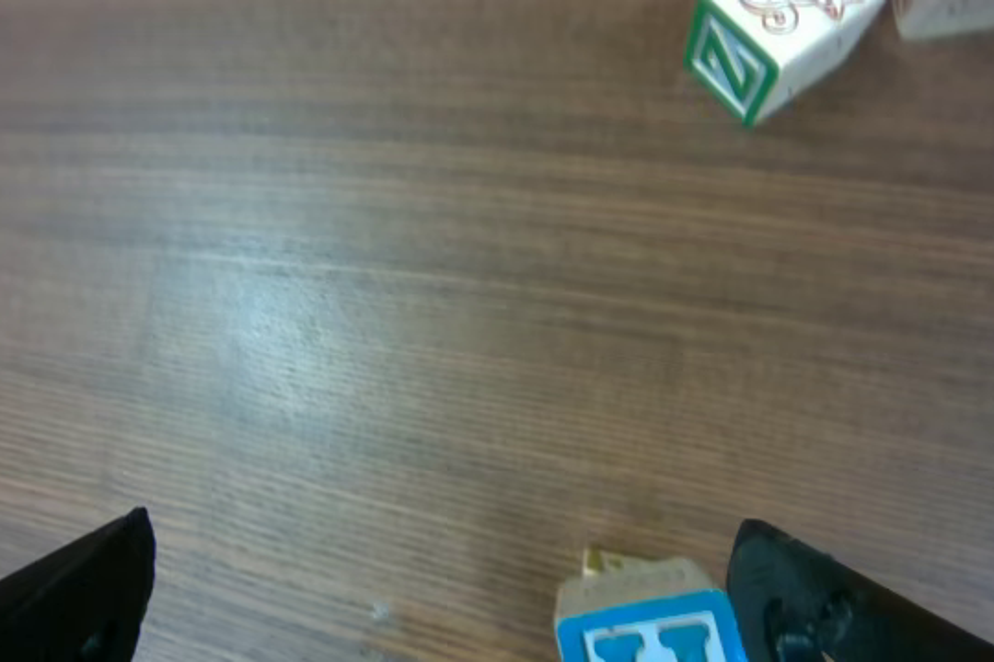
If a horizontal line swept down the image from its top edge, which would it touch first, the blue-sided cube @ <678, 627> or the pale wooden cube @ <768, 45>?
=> The pale wooden cube
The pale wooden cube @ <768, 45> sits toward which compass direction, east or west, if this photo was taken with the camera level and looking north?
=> East
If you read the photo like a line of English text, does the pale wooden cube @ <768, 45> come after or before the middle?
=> After
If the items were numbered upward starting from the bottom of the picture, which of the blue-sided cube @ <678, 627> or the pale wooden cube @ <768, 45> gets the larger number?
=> The pale wooden cube
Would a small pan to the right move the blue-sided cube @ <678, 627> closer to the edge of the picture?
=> No
